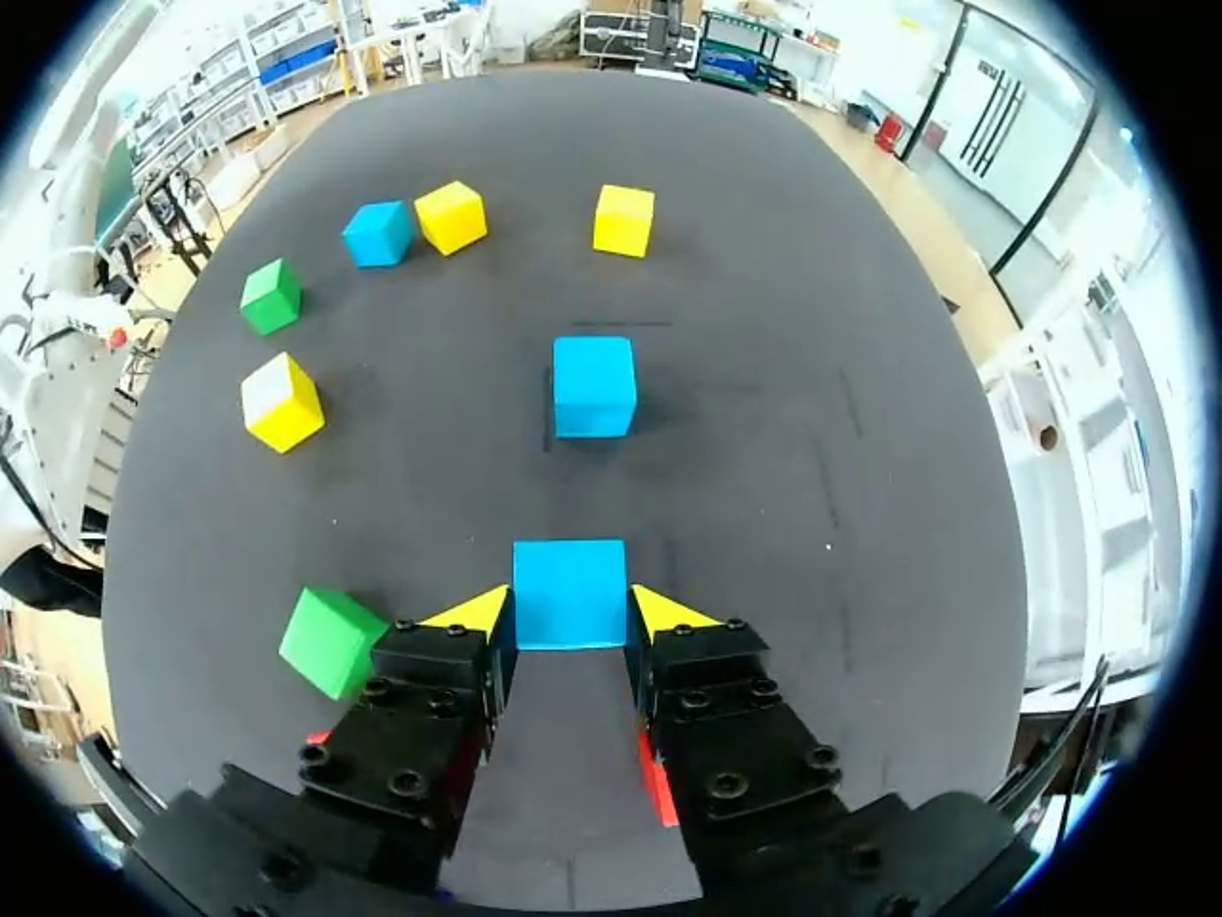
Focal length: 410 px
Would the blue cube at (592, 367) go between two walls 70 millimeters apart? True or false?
true

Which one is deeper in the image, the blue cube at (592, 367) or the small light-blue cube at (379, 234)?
small light-blue cube

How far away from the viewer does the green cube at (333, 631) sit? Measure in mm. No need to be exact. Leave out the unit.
107

